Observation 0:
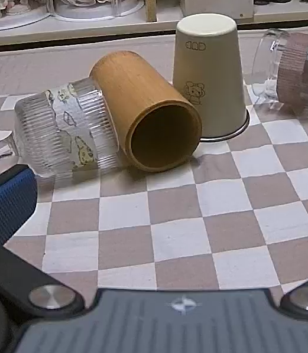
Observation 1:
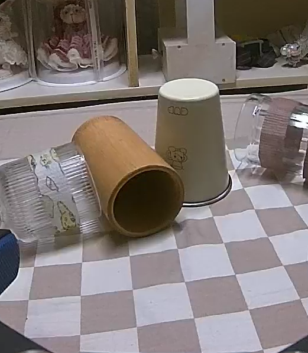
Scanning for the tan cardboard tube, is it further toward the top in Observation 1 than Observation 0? no
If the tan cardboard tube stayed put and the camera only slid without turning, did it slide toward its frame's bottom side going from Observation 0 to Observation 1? no
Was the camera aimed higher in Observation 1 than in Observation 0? yes
